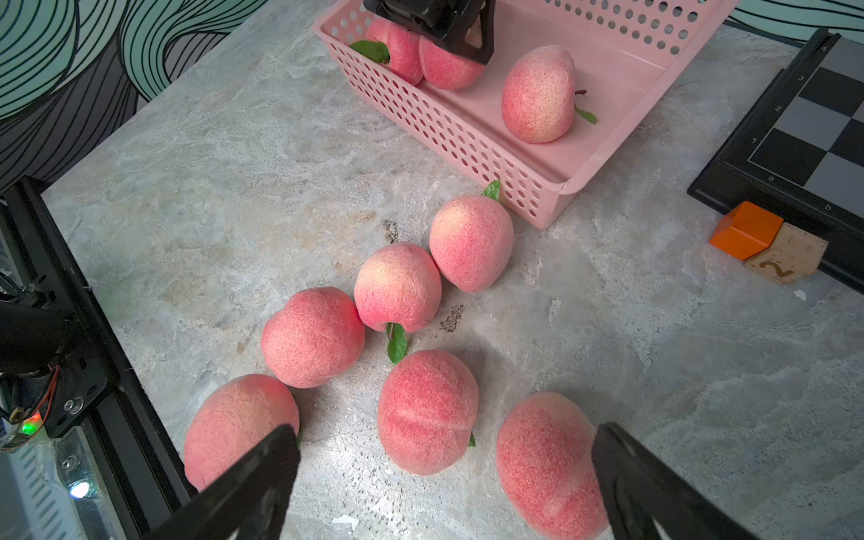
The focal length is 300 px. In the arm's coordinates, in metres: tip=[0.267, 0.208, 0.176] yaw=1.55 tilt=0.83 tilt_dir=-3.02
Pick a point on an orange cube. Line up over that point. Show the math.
Orange cube: at (748, 229)
Going straight down, the gripper lands at: (465, 413)
Offset right in the image: about 0.228 m
Offset up in the image: about 0.129 m
Image right, in the arm's axes = (cos(yaw), sin(yaw)) = (cos(1.55), sin(1.55)) = (0.021, 1.000)
Image up, in the arm's axes = (-sin(yaw), cos(yaw)) = (-1.000, 0.021)
Move = offset right * image right + offset up * image up = 0.228 * (0.021, 1.000) + 0.129 * (-1.000, 0.021) = (-0.124, 0.231) m
Target = tip + move = (0.267, 0.208) + (-0.124, 0.231) = (0.143, 0.439) m
Distance to move = sqrt((-0.124)^2 + 0.231^2) = 0.262 m
Lined up before moving (within 0.02 m)? 0.262 >= 0.02, so no
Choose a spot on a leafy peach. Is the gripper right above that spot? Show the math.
Leafy peach: at (448, 63)
Going straight down, the gripper lands at: (465, 413)
Offset right in the image: about -0.009 m
Offset up in the image: about 0.307 m
Image right, in the arm's axes = (cos(yaw), sin(yaw)) = (cos(1.55), sin(1.55)) = (0.021, 1.000)
Image up, in the arm's axes = (-sin(yaw), cos(yaw)) = (-1.000, 0.021)
Move = offset right * image right + offset up * image up = -0.009 * (0.021, 1.000) + 0.307 * (-1.000, 0.021) = (-0.307, -0.003) m
Target = tip + move = (0.267, 0.208) + (-0.307, -0.003) = (-0.040, 0.205) m
Distance to move = sqrt((-0.307)^2 + (-0.003)^2) = 0.307 m
Lined up (within 0.02 m)? 0.307 >= 0.02, so no
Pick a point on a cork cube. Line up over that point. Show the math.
Cork cube: at (785, 254)
Going straight down, the gripper lands at: (465, 413)
Offset right in the image: about 0.246 m
Offset up in the image: about 0.107 m
Image right, in the arm's axes = (cos(yaw), sin(yaw)) = (cos(1.55), sin(1.55)) = (0.021, 1.000)
Image up, in the arm's axes = (-sin(yaw), cos(yaw)) = (-1.000, 0.021)
Move = offset right * image right + offset up * image up = 0.246 * (0.021, 1.000) + 0.107 * (-1.000, 0.021) = (-0.102, 0.248) m
Target = tip + move = (0.267, 0.208) + (-0.102, 0.248) = (0.165, 0.456) m
Distance to move = sqrt((-0.102)^2 + 0.248^2) = 0.268 m
Lined up before moving (within 0.02 m)? 0.268 >= 0.02, so no
